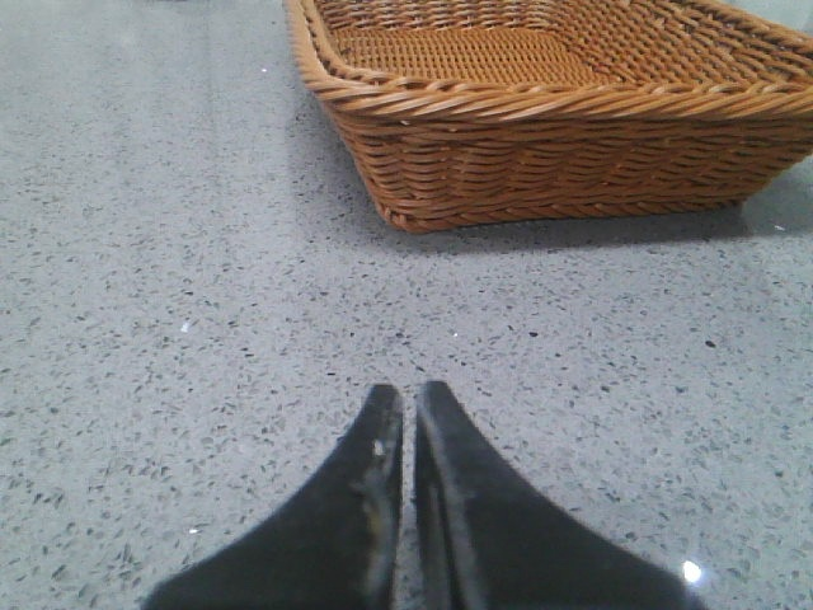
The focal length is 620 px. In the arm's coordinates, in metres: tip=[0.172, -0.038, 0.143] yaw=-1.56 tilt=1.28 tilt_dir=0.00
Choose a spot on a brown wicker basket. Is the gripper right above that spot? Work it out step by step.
Brown wicker basket: at (478, 111)
Spot straight below the gripper: (386, 572)
Error right in the image: about 0.021 m
Error up in the image: about 0.120 m
Image right, in the arm's axes = (cos(yaw), sin(yaw)) = (cos(-1.56), sin(-1.56)) = (0.011, -1.000)
Image up, in the arm's axes = (-sin(yaw), cos(yaw)) = (1.000, 0.011)
Move = error right * image right + error up * image up = 0.021 * (0.011, -1.000) + 0.120 * (1.000, 0.011) = (0.120, -0.020) m
New position = tip + move = (0.172, -0.038) + (0.120, -0.020) = (0.292, -0.058) m
Distance to move = sqrt(0.120^2 + (-0.020)^2) = 0.122 m
Lined up (within 0.02 m)? 0.122 >= 0.02, so no
